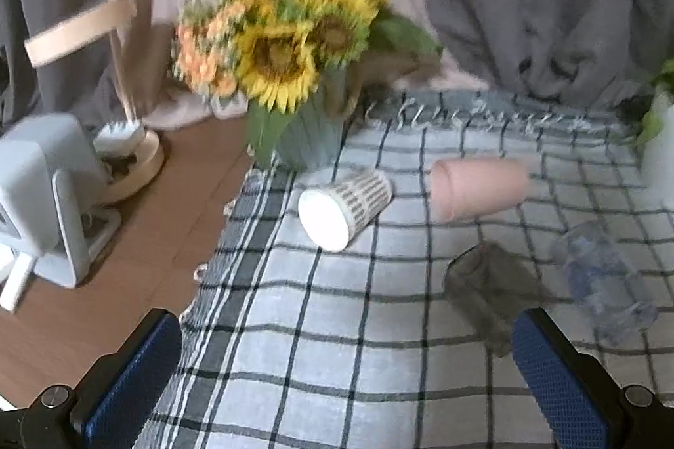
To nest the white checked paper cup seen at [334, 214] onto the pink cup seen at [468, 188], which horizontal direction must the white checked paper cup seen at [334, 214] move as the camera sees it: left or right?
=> Right
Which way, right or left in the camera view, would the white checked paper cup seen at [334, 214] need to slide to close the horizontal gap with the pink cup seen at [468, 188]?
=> Right
